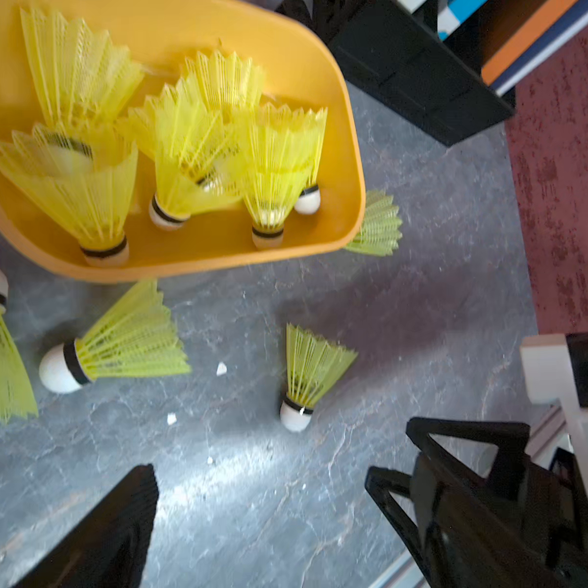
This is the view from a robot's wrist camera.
> Which way should the gripper drift, left or right, to bump into the orange storage box near (167, 29)?
left
> To slide the orange storage box near (167, 29) away from the centre of the photo, which side of it should you push on, left or right?
right
